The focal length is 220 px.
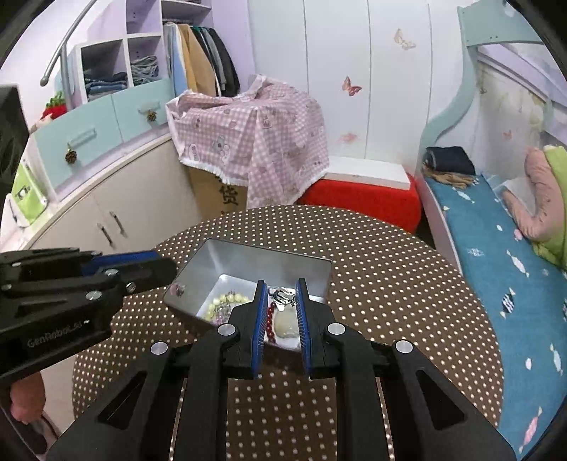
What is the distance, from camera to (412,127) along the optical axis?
1130 millimetres

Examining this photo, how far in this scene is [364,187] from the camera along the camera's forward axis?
1.17 meters

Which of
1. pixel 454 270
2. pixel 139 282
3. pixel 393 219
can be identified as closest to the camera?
pixel 139 282

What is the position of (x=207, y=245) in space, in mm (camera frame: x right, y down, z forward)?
(-84, 10, 248)

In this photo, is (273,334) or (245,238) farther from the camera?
(245,238)

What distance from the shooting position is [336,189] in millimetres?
1221

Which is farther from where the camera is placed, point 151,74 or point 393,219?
point 393,219

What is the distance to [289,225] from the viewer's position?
0.36 m

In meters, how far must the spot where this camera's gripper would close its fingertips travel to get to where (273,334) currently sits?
0.11

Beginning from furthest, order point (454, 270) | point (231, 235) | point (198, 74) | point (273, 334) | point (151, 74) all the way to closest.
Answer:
point (198, 74), point (151, 74), point (231, 235), point (454, 270), point (273, 334)

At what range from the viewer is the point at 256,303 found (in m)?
0.10

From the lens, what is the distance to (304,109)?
3.400ft

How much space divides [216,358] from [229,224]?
0.33 metres

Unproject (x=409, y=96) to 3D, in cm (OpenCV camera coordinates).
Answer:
(82.5, -88.9, 100.4)

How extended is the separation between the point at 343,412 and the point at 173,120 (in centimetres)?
110.7

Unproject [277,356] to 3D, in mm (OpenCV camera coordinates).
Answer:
(-2, 101, 165)

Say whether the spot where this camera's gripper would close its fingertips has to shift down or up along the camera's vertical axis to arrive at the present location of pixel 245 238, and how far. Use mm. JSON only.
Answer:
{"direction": "up", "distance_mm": 33}

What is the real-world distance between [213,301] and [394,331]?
8.67 inches

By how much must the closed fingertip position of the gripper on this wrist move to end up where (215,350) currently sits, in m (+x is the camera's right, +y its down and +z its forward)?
(-0.024, 0.004, -0.061)

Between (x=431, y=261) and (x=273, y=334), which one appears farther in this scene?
(x=431, y=261)

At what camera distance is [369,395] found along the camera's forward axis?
47 mm

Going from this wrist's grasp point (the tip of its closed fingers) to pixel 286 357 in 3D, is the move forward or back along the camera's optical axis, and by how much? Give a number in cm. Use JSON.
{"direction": "forward", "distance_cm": 3.0}

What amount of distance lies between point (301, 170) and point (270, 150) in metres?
0.35

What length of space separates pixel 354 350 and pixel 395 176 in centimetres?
135.6

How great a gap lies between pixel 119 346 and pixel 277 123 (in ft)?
2.93

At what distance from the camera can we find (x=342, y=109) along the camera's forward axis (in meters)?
1.23

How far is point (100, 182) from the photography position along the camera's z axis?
0.59m
